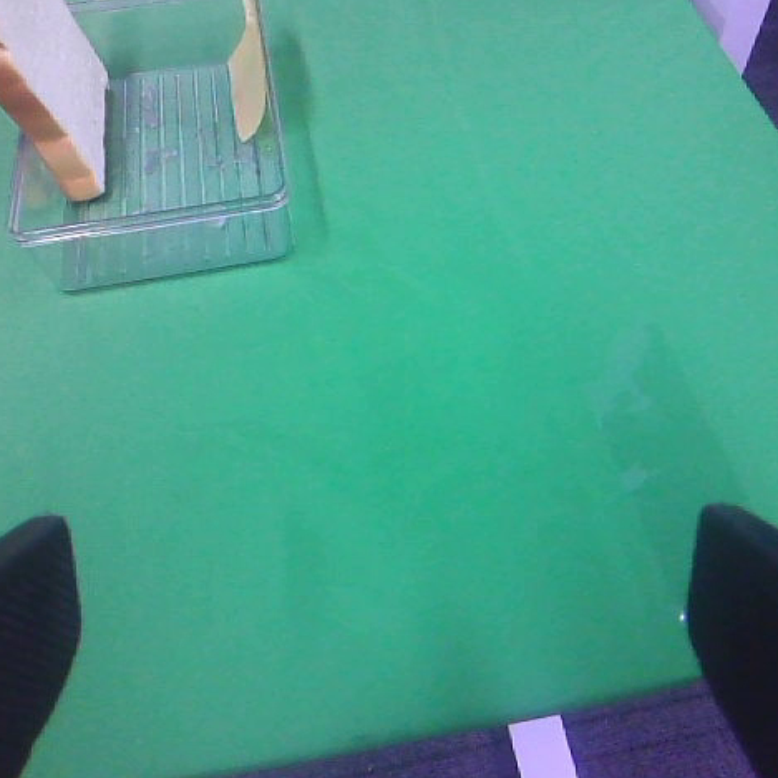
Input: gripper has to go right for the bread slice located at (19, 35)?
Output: no
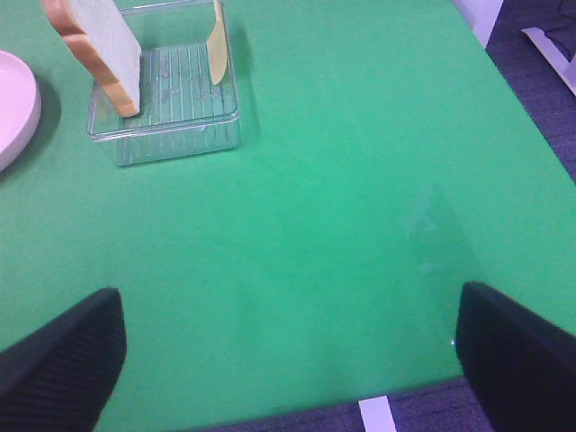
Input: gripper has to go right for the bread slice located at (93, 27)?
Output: no
